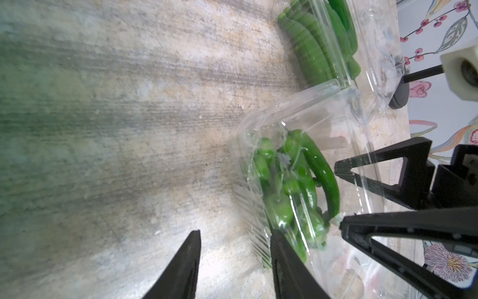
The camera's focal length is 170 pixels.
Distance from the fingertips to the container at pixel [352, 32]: 253 mm.
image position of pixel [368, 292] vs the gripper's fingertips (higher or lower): Lower.
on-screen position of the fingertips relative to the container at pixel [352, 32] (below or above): Below.
